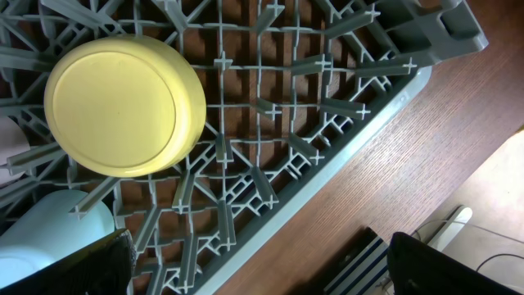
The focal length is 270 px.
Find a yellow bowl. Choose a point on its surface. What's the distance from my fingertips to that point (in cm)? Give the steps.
Where the fingertips would meet: pixel (259, 244), depth ≈ 9.5 cm
Yellow bowl: pixel (123, 106), depth ≈ 18.7 cm
Forward = object depth - fingertip depth = 18.7 - 9.5 = 9.2 cm
Right of the fingertips ≈ -9.6 cm
Down from the fingertips ≈ -6.3 cm
Distance = √(forward² + right² + down²) = √(9.2² + (-9.6)² + (-6.3)²) = 14.7 cm
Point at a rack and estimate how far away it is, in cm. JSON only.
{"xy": [328, 106], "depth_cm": 27.7}
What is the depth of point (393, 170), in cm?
34.2
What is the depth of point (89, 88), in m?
0.181
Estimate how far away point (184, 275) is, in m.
0.267
